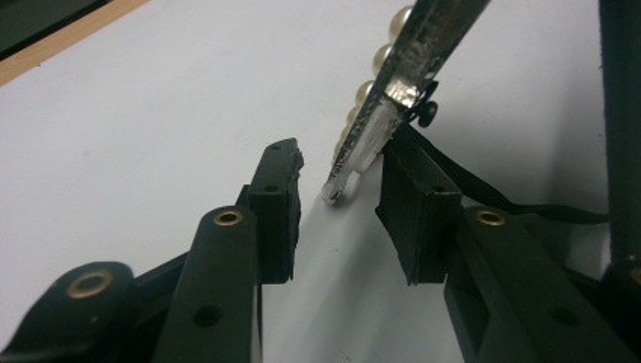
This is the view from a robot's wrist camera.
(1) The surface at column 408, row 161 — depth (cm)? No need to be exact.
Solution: 9 centimetres
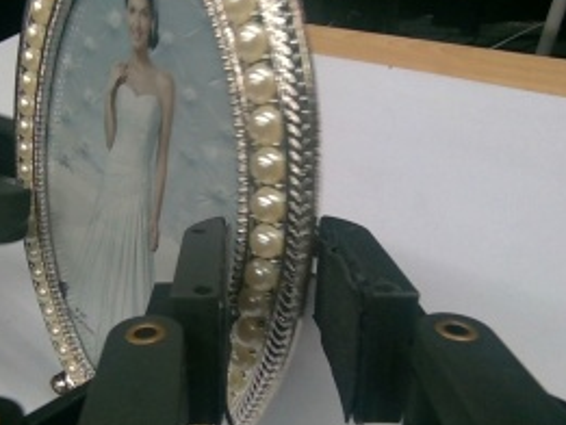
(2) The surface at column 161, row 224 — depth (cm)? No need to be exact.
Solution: 13 centimetres
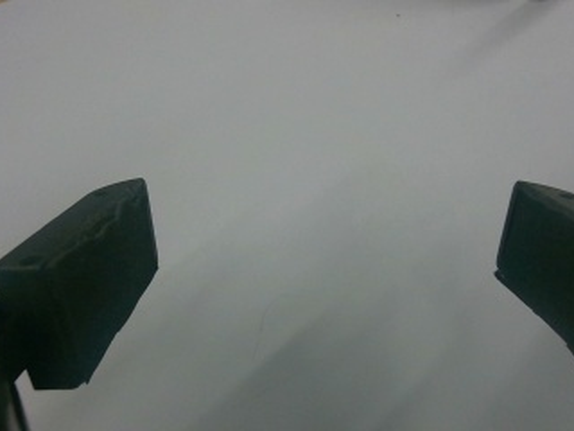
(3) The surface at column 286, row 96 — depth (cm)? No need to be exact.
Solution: 21 centimetres
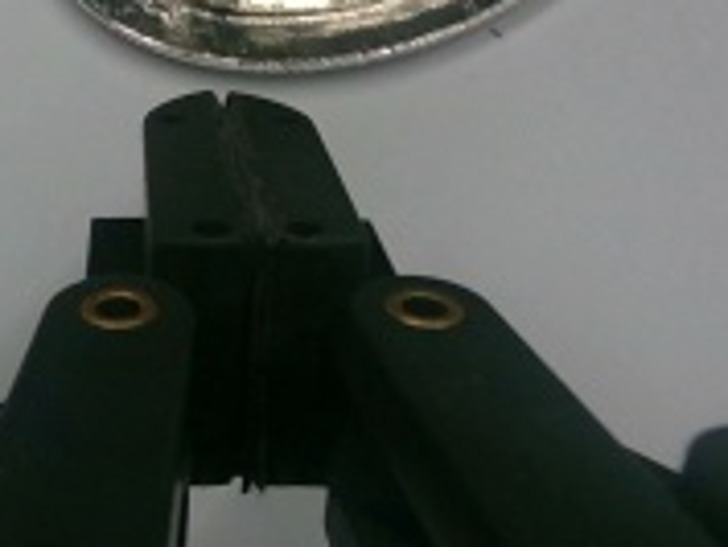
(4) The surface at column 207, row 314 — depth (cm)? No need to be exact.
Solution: 8 centimetres
